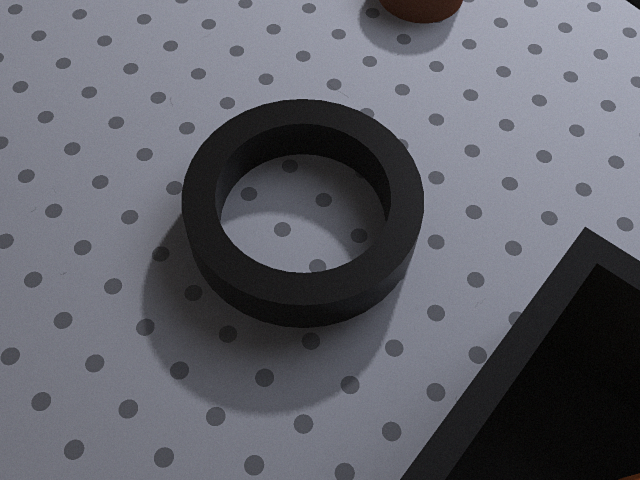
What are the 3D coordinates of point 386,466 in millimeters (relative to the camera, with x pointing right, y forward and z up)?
(26, 284, -88)

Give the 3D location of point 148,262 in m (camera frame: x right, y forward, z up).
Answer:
(-0.076, 0.324, -0.010)

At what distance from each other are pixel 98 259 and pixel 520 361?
19.0 cm

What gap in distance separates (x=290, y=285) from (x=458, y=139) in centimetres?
12.5

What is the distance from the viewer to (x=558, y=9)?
406 millimetres

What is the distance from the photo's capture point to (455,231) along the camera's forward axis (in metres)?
0.335

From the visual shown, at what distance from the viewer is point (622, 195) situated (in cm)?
34.7

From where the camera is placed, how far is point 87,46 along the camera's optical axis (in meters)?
0.384

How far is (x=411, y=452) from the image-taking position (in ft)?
0.940

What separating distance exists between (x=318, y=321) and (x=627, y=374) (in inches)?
4.83

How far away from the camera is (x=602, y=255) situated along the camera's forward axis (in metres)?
0.246

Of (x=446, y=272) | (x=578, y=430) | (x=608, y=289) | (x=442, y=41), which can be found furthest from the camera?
(x=442, y=41)

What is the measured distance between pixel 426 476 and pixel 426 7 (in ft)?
0.864

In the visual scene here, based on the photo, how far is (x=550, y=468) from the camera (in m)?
0.282

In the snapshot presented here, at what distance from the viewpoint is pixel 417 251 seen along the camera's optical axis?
330 millimetres

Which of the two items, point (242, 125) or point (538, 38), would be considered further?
point (538, 38)

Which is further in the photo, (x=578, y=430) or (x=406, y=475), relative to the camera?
(x=578, y=430)

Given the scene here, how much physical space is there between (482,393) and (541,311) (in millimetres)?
35

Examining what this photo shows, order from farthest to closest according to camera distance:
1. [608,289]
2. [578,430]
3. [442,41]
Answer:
[442,41], [578,430], [608,289]

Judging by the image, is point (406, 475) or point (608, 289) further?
point (608, 289)

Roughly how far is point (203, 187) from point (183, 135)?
5.4 centimetres

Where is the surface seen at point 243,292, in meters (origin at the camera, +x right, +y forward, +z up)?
(-0.031, 0.292, -0.021)

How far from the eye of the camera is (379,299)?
31.4 cm
